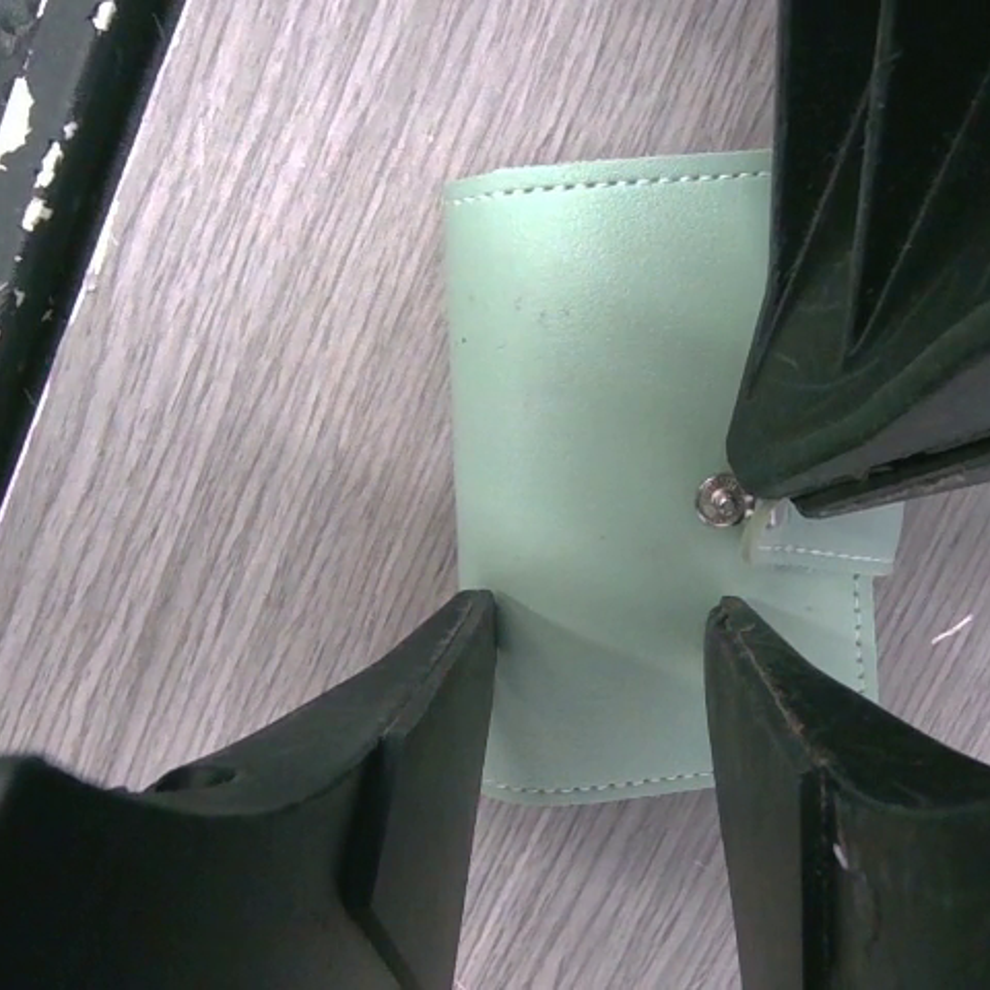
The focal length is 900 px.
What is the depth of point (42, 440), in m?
0.155
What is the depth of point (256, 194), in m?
0.150
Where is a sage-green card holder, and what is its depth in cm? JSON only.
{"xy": [607, 252], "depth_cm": 14.3}
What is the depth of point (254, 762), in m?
0.078
